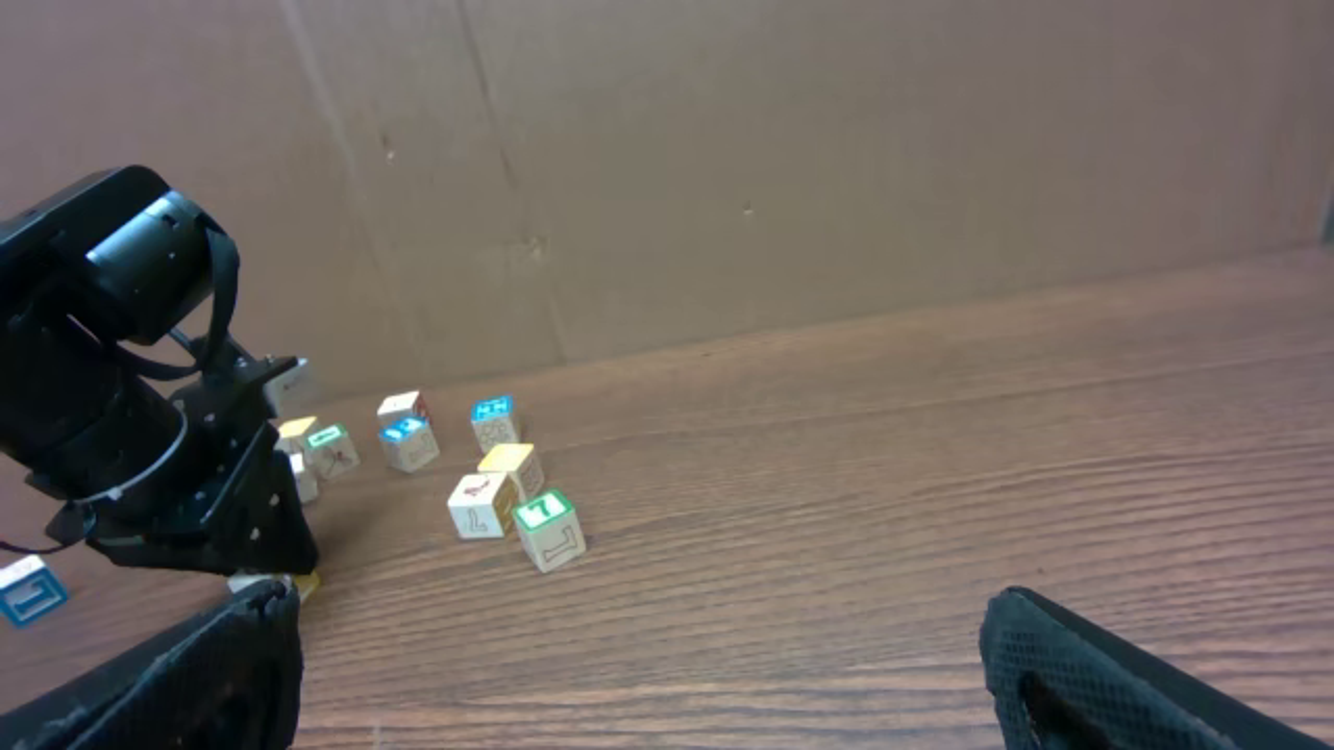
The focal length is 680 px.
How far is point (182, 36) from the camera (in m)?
0.552
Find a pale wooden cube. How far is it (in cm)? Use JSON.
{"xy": [484, 498], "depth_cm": 41.6}
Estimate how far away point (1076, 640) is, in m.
0.079
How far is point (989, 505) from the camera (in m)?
0.364
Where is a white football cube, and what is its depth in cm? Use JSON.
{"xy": [330, 451], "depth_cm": 53.4}
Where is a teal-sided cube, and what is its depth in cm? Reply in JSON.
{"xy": [34, 594], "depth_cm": 44.7}
